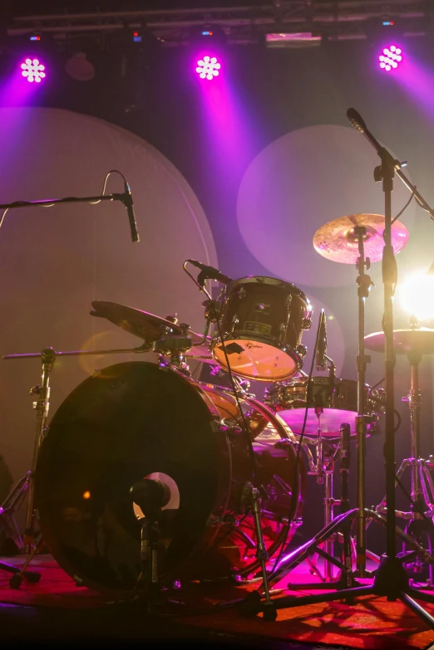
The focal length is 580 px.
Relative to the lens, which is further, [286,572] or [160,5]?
[160,5]

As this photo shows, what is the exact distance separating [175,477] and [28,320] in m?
3.24

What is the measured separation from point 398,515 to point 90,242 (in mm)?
3717

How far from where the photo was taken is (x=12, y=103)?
19.6 ft

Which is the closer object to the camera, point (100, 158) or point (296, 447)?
point (296, 447)

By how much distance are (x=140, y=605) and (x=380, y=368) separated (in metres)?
3.47

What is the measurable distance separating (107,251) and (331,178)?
2.27 metres

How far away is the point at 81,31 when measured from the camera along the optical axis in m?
5.70

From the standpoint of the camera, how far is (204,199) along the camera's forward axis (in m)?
5.70

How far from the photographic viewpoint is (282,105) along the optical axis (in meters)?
5.83

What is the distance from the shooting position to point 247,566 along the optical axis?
9.43 feet

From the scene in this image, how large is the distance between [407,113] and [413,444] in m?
3.54

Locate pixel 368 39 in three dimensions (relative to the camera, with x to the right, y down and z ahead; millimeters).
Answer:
(1437, -2709, 5500)

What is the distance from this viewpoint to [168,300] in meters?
5.48

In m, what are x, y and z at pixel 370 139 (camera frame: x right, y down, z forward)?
(0.65, -0.78, 2.44)

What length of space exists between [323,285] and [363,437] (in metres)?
2.61

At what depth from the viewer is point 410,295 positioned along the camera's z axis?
512cm

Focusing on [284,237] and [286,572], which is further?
[284,237]

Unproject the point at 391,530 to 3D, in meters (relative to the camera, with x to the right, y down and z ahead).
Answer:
(0.67, 0.80, 2.25)

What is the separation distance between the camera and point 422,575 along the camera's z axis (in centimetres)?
433

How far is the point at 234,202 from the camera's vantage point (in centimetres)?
567
